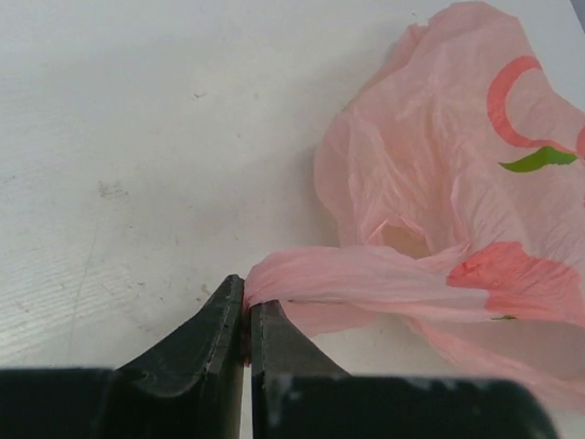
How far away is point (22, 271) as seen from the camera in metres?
0.271

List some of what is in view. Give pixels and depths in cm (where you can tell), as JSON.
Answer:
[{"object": "table", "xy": [30, 135], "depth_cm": 29.0}, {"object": "bag", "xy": [496, 178]}]

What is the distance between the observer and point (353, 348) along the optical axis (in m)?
0.359

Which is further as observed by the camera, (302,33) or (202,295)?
(302,33)

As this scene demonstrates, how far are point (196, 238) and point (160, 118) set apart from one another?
9.2 cm

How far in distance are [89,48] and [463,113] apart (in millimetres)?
259

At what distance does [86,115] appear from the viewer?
1.014 feet

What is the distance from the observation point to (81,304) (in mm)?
281

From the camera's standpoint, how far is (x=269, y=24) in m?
0.395

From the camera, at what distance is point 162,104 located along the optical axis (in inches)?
13.22

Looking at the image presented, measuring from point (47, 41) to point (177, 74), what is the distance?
0.299 ft

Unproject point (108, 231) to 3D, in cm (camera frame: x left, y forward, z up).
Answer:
(12.3, 29.9, -0.8)

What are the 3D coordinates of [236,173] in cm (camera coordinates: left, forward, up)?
(4.3, 35.0, 3.5)

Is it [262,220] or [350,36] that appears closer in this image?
[262,220]

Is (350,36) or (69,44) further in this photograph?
(350,36)

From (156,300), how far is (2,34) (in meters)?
0.205

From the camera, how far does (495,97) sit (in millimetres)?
308

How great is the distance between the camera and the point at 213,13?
372mm
